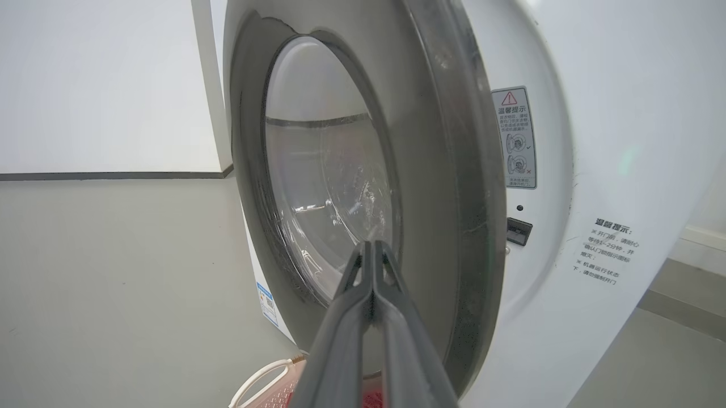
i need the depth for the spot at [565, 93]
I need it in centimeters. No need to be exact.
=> 18 cm
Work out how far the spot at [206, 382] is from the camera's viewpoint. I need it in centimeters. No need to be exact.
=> 57 cm
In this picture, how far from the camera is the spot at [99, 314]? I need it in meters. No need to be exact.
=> 0.70 m
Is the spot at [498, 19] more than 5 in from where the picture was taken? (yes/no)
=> yes
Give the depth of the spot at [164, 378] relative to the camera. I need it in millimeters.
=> 569 mm
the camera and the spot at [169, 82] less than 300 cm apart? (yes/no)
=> yes
